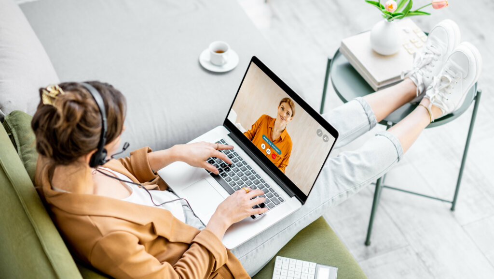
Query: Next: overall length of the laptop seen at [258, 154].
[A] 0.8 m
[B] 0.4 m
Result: B
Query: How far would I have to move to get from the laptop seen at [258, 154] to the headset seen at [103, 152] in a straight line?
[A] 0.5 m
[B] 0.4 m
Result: A
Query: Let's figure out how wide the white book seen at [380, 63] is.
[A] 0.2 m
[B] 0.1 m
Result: A
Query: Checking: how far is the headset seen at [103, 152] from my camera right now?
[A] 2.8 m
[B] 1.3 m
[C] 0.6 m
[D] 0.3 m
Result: B
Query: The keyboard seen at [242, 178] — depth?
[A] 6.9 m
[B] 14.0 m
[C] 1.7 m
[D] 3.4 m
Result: C
